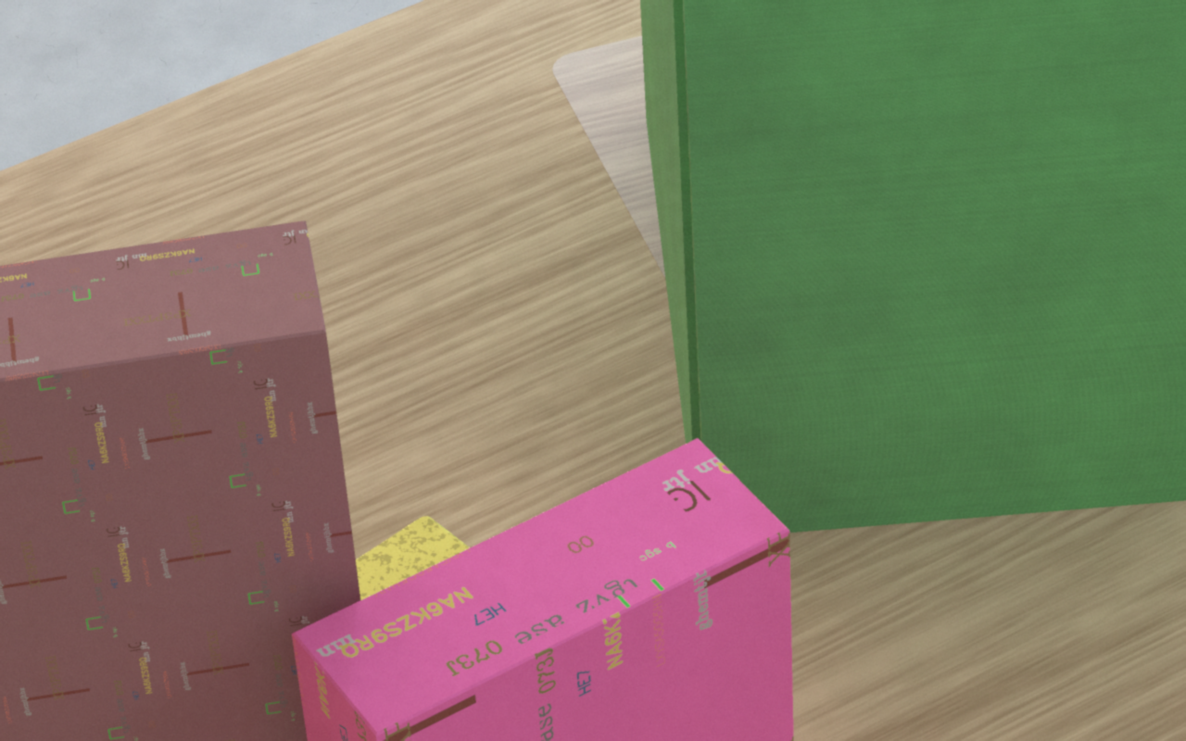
When the spot at pixel (605, 95) and the spot at pixel (62, 621) are compared by camera distance, the farther is the spot at pixel (605, 95).
The distance from the camera to the spot at pixel (782, 705) comes out to 1.33 m.
Of the spot at pixel (490, 644) and the spot at pixel (662, 6), the shallower in depth is the spot at pixel (490, 644).
